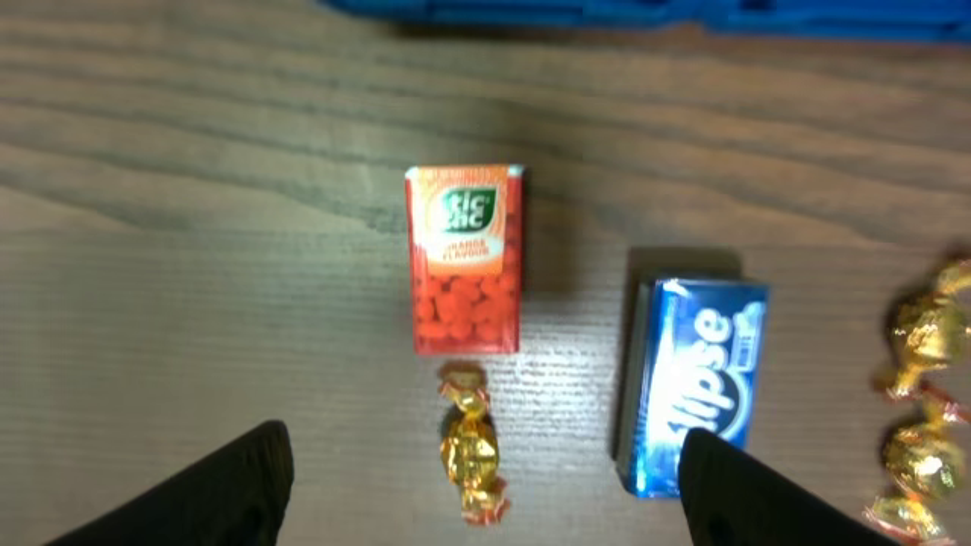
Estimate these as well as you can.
Question: If the image were mirrored left to right before planning, on which side, right or left, would the blue pack appear?
Answer: left

Question: To drag the blue pack away from the centre of the photo, which way should it be pulled, right or left?
Answer: right

